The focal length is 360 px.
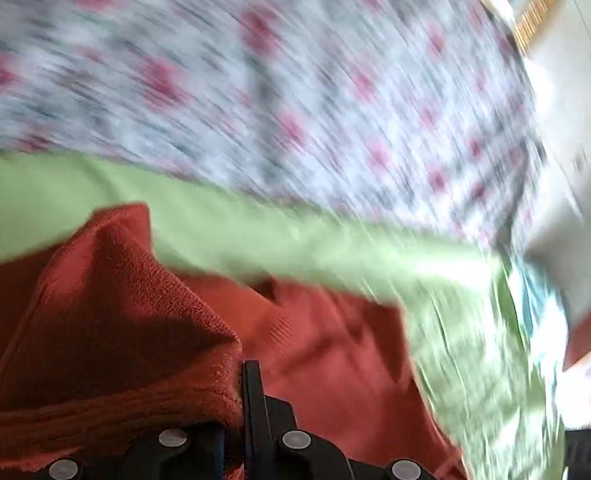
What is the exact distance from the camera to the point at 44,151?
27.1 cm

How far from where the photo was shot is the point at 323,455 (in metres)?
0.069

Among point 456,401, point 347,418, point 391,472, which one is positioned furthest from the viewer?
point 456,401

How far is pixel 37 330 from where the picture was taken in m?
0.104

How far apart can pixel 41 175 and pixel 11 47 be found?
0.127 meters

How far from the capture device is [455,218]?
67.4 cm

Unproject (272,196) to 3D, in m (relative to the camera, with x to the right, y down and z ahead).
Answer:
(-0.027, -0.054, 0.436)

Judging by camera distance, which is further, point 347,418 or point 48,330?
point 347,418

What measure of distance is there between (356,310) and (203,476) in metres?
0.342

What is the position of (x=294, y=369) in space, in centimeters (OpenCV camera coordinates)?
(0.1, 11.3, 30.2)

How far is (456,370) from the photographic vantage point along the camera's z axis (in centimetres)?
50.4

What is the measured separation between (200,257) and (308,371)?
147 mm

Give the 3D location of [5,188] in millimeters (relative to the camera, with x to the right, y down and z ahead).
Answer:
(-250, -54, 235)

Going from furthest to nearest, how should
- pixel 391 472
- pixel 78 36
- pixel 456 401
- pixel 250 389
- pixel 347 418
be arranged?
pixel 456 401, pixel 347 418, pixel 78 36, pixel 250 389, pixel 391 472

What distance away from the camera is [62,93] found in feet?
0.811

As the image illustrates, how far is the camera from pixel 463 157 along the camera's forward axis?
586 mm

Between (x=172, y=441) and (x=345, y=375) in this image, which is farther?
(x=345, y=375)

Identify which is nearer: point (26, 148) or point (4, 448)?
point (4, 448)

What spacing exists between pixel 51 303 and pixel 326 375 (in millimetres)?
258

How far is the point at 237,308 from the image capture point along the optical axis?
0.294 metres

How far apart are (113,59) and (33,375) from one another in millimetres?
270

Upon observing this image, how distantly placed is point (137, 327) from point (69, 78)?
25.7cm

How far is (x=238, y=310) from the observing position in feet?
0.963
